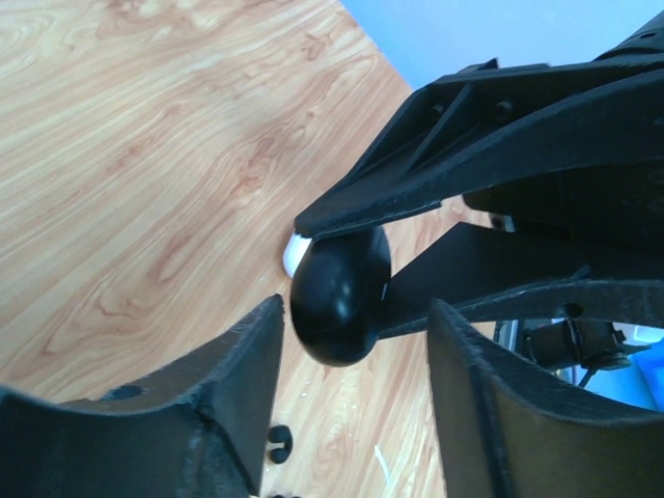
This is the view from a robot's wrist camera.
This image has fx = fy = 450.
Estimate depth: the spot at (273, 161). In mm, please. -> 463
Estimate depth: the spot at (359, 92). In mm, please. -> 625
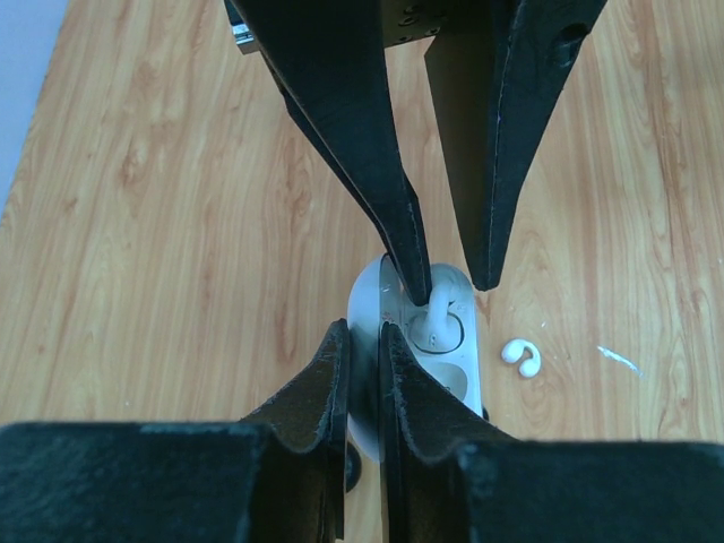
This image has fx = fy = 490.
Estimate depth: the spot at (118, 216). In mm, please. -> 487
Estimate depth: the spot at (252, 149). In mm, please. -> 472
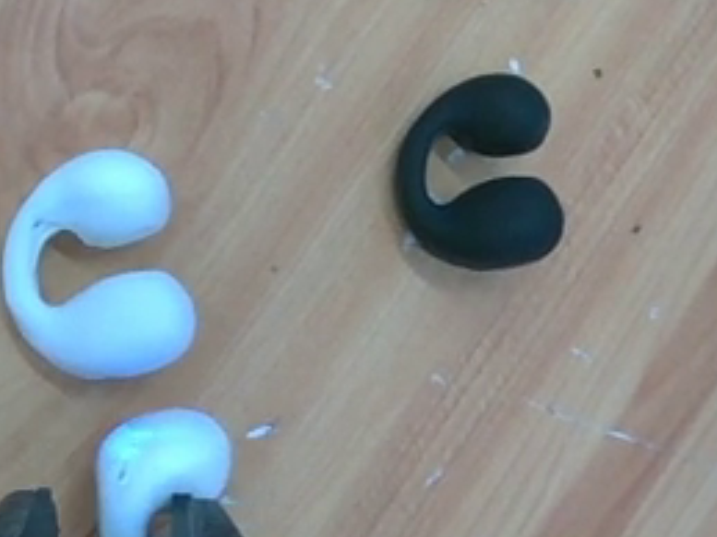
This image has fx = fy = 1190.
Estimate depth: the spot at (566, 239). In mm, please. -> 188
Estimate depth: the spot at (444, 380). In mm, please. -> 179
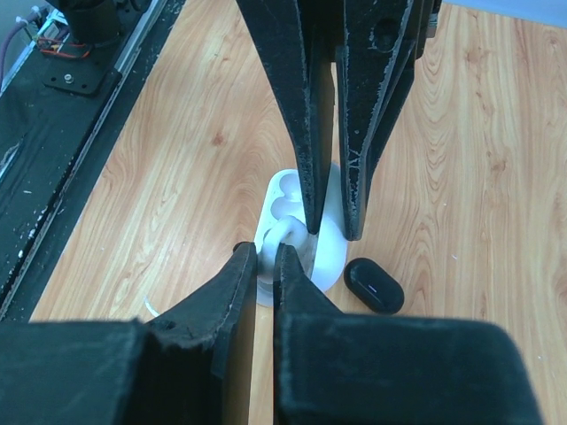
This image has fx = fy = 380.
Estimate depth: the spot at (431, 68). In mm, please. -> 539
Estimate depth: the spot at (7, 210). In mm, please. -> 401
